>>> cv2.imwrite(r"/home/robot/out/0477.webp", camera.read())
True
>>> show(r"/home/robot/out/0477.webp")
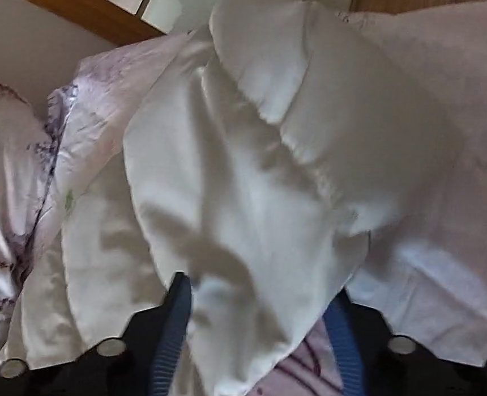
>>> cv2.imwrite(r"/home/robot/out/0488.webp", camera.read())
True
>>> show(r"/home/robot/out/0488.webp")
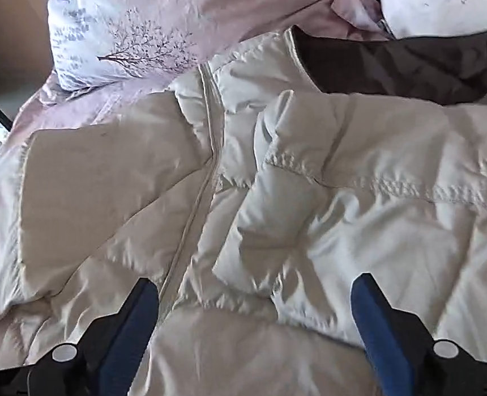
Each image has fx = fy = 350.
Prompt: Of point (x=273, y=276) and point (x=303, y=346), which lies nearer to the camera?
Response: From the camera's viewpoint, the closer of point (x=273, y=276) and point (x=303, y=346) is point (x=303, y=346).

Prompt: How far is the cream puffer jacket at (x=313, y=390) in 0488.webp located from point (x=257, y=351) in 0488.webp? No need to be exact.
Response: Measured in 3D, the distance from the cream puffer jacket at (x=313, y=390) in 0488.webp to point (x=257, y=351) in 0488.webp is 38 mm.

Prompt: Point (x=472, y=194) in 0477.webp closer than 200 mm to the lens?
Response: yep

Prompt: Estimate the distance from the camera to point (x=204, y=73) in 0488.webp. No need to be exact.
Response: The distance between the camera and point (x=204, y=73) in 0488.webp comes out to 317 mm.

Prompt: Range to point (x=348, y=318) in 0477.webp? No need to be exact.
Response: From the lens, point (x=348, y=318) in 0477.webp is about 91 mm away.

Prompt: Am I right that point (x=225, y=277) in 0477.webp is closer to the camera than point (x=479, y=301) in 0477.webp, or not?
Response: nope

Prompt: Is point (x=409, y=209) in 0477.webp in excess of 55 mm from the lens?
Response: yep

